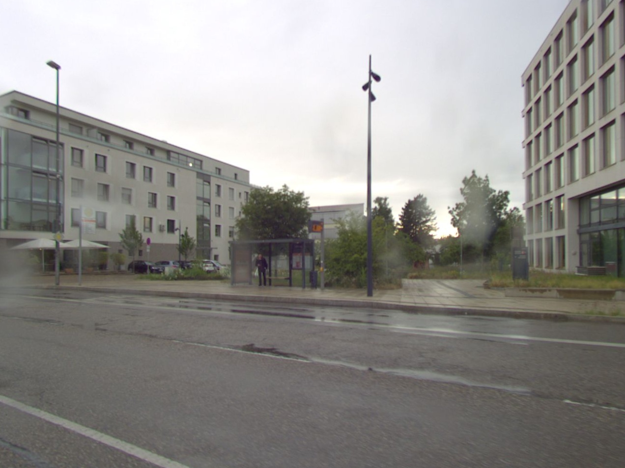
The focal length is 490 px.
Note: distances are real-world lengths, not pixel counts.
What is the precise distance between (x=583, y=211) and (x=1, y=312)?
39.2 metres

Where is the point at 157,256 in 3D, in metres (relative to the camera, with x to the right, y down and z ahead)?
(-19.39, 2.73, 60.46)

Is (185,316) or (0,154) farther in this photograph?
(0,154)

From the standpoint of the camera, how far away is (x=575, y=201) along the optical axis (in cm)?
3897

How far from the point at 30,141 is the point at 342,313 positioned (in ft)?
138

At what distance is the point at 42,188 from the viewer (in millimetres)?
47736

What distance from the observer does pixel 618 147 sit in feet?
98.1

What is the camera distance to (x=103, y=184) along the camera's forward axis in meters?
52.2

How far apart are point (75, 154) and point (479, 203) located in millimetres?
39161

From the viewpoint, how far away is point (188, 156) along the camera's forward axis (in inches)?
2749

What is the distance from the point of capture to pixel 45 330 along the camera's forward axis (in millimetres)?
10157

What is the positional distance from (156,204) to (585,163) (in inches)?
1820

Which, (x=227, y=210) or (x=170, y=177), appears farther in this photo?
(x=227, y=210)

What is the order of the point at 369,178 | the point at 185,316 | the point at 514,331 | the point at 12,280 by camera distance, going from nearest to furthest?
the point at 514,331
the point at 185,316
the point at 369,178
the point at 12,280

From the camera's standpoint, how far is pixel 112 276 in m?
44.6

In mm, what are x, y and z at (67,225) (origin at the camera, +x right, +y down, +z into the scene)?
(-24343, -847, 47621)

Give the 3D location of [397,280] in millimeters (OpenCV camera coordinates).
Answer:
(4821, 2597, 28092)

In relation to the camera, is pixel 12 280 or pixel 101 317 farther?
pixel 12 280

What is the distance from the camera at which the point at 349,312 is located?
13452mm

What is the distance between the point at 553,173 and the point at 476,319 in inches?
1424

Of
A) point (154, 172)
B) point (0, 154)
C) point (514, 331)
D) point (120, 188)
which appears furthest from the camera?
point (154, 172)

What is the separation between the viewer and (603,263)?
114 feet

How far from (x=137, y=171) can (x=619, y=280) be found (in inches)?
1943
